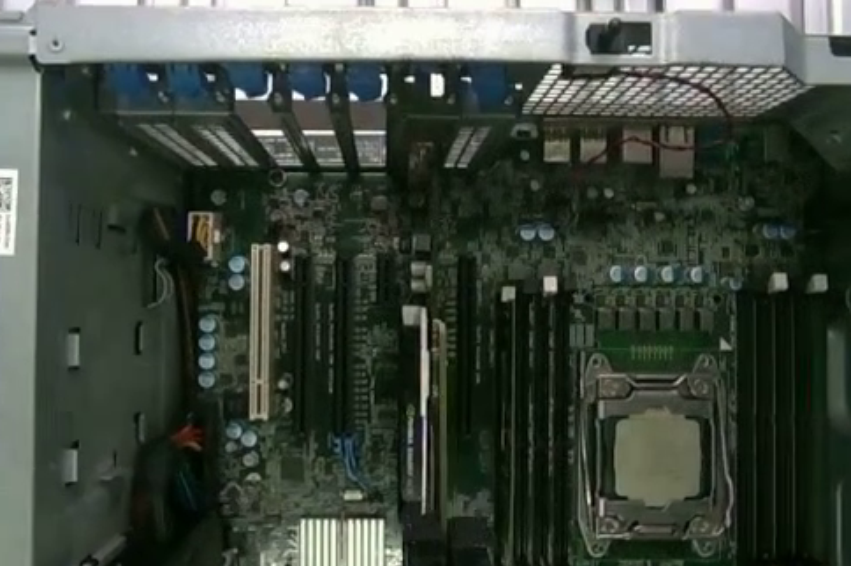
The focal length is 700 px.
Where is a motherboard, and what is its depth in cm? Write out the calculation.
Position in the image: (556, 341)
Edges: (204, 404), (817, 393)
Span in pixels = sqrt((817 - 204)**2 + (404 - 393)**2) = 613 px
True span ~ 31.1 cm
Depth = focal length * true span / span in pixels = 700 * 31.1 / 613 = 35.5 cm
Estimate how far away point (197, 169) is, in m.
0.35
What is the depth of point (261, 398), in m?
0.34
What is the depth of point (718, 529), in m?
0.35
